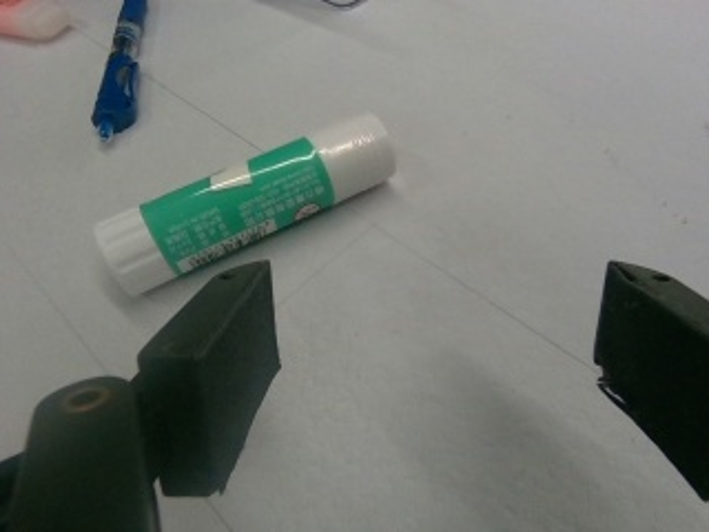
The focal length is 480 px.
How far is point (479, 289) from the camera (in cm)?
15.3
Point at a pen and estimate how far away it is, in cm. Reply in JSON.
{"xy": [120, 67], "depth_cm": 22.3}
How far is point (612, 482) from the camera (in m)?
0.12
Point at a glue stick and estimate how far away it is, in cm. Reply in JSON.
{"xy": [244, 202], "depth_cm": 15.0}
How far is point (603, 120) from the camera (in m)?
0.20
